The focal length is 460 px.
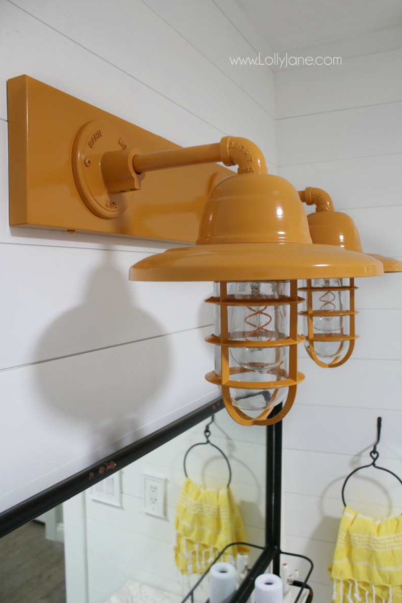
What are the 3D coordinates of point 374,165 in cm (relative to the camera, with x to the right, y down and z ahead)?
(47, -37, 124)

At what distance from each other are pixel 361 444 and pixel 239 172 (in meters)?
1.07

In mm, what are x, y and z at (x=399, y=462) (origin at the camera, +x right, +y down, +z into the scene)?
(539, 437, 1256)

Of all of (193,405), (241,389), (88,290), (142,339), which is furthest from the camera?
(193,405)

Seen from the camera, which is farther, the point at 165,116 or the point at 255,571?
the point at 255,571

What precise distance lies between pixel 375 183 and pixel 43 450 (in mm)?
1077

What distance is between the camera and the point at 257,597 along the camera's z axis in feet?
3.29

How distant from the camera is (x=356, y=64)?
1.24 meters

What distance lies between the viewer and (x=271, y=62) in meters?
1.29

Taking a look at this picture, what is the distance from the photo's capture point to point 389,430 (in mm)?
1259

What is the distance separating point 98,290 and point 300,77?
100 cm

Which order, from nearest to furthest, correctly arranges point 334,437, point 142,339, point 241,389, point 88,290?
point 241,389 < point 88,290 < point 142,339 < point 334,437

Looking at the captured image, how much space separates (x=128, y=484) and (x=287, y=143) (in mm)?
1037

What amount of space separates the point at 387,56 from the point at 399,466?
1096 mm

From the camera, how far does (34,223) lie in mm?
478

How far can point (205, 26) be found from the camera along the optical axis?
926 millimetres

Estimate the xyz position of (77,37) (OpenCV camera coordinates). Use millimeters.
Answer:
(-158, -338, 589)

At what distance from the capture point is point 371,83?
1.23 metres

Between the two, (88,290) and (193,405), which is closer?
(88,290)

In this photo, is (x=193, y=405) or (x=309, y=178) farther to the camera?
(x=309, y=178)

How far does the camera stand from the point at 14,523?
1.58ft

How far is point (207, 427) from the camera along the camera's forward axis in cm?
93

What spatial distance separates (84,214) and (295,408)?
100 centimetres
